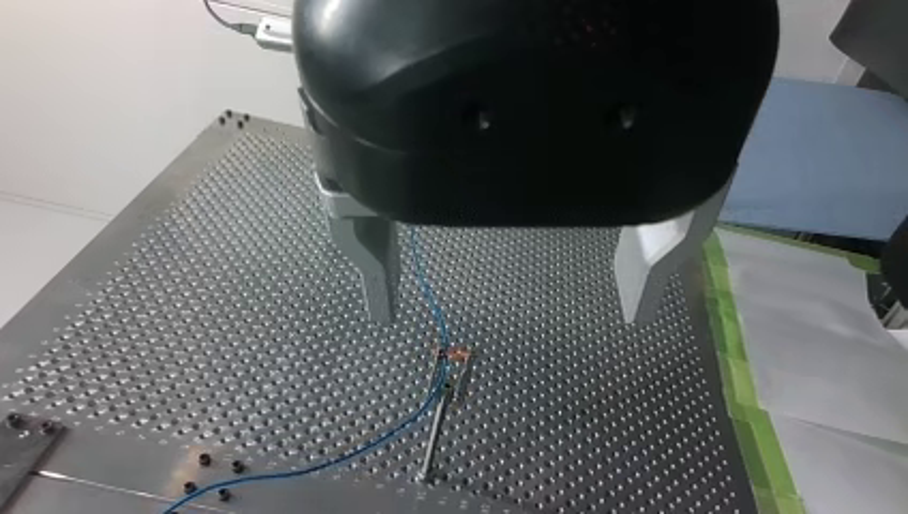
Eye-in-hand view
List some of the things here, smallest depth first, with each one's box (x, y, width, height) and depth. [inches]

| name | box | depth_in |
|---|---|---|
| thin metal rod | [418, 383, 36, 99] | 24.0 |
| green tape | [705, 233, 100, 281] | 26.8 |
| white power adapter | [255, 17, 38, 34] | 27.6 |
| blue cable | [165, 227, 285, 287] | 32.9 |
| white sheet | [717, 231, 191, 283] | 33.1 |
| green tape | [720, 223, 160, 51] | 43.5 |
| blue board | [720, 79, 188, 161] | 49.3 |

